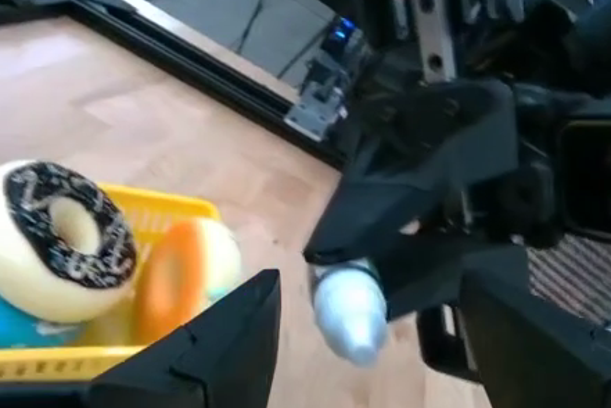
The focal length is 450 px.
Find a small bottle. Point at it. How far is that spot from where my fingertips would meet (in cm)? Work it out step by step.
Where the fingertips would meet: at (369, 285), depth ~ 11.0 cm
Small bottle: at (347, 293), depth ~ 10.5 cm
Ahead = object depth - fingertip depth = 10.5 - 11.0 = -0.5 cm
Right of the fingertips ~ -0.6 cm
Down from the fingertips ~ 0.1 cm
Total distance = sqrt(ahead**2 + right**2 + down**2) = sqrt((-0.5)**2 + (-0.6)**2 + 0.1**2) = 0.8 cm
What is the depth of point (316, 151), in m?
0.54
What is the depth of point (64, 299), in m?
0.19
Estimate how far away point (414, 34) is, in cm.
17.1
